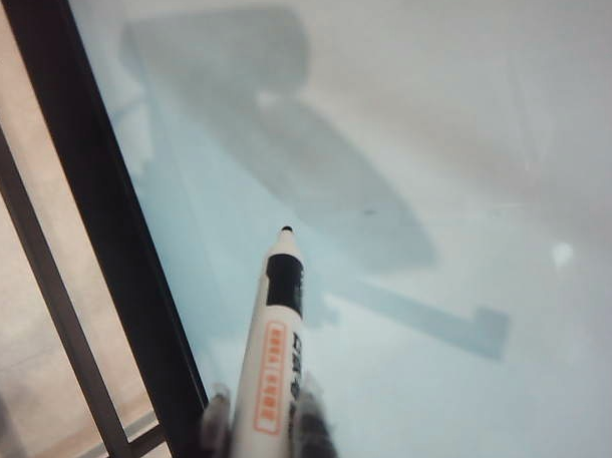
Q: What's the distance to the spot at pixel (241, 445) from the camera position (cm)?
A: 8.1 cm
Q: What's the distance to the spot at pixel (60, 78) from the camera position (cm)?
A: 29.6 cm
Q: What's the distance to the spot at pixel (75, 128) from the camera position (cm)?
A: 30.0 cm
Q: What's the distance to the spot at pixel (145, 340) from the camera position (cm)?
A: 32.0 cm
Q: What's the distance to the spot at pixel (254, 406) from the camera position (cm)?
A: 8.7 cm
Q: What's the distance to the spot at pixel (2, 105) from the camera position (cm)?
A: 27.8 cm
